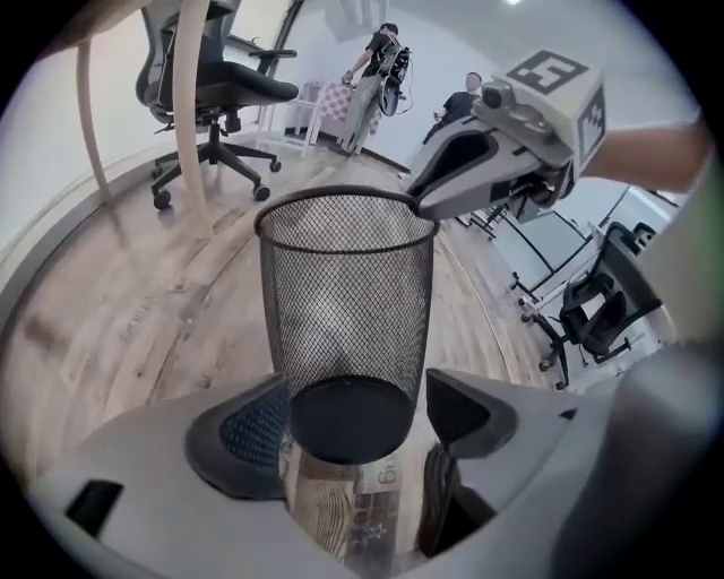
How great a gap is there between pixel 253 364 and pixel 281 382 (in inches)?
11.10

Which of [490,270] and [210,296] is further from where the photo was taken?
[490,270]

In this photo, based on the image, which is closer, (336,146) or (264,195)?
(264,195)

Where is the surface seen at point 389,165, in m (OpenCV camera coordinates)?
(0.560, -2.154, 2.525)

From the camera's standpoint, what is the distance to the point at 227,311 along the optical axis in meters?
0.315

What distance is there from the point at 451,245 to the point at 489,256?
0.818m

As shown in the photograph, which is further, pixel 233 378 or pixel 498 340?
pixel 498 340

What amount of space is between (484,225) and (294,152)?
105.44 inches

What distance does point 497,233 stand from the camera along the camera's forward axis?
2.016 metres

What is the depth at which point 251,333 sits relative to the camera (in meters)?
0.313

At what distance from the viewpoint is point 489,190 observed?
0.305 feet

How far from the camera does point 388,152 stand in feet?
7.650

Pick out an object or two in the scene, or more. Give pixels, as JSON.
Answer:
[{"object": "black wire-mesh wastebasket", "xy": [345, 284]}, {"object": "office chair", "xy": [216, 80]}]

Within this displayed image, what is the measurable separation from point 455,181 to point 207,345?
0.434 meters

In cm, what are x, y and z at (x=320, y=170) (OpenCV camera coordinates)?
(-26.6, -88.4, 108.5)

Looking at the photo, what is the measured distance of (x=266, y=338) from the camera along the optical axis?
0.320 m

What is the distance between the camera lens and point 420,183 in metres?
0.119

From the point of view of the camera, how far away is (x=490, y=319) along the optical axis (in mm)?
729
